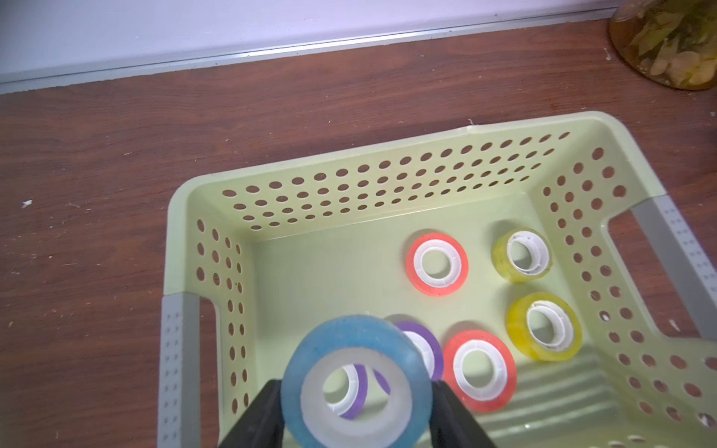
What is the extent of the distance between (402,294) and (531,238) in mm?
124

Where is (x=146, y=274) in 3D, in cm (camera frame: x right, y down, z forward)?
(-18.9, 2.8, 22.4)

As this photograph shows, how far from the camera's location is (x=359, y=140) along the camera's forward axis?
0.27m

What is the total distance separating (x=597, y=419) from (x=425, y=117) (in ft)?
0.95

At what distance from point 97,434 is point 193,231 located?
6.84 inches

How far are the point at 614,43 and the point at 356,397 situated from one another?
19.04 inches

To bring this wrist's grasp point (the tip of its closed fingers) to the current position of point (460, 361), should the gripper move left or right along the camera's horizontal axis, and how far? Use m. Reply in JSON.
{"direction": "right", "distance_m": 0.079}

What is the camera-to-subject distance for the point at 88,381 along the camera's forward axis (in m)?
0.20

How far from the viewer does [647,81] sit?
29.6 centimetres

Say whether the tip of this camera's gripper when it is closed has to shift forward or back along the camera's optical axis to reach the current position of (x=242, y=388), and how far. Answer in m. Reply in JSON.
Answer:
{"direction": "forward", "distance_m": 0.070}

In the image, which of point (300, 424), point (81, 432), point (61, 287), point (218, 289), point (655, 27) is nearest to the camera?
point (300, 424)

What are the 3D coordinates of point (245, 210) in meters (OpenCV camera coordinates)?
(-0.084, -0.021, 0.185)

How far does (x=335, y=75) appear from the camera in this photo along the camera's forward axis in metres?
0.30

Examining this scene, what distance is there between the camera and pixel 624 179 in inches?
6.71

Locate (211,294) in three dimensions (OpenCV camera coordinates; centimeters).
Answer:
(-9.0, 3.1, 15.3)

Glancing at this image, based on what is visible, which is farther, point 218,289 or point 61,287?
point 61,287

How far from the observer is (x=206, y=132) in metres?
0.28

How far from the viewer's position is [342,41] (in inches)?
12.54

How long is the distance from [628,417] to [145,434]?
365 mm

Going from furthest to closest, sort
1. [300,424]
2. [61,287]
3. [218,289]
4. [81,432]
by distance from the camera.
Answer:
[61,287] → [81,432] → [218,289] → [300,424]

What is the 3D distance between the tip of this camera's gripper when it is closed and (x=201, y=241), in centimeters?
12.3

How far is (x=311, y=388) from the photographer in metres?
0.08

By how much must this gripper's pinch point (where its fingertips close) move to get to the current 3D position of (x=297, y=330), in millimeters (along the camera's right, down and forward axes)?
(-48, 16, 103)

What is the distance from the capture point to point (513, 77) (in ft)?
0.97

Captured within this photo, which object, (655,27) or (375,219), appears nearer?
(375,219)

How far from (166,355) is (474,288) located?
215 millimetres

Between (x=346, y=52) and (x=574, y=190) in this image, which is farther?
(x=346, y=52)
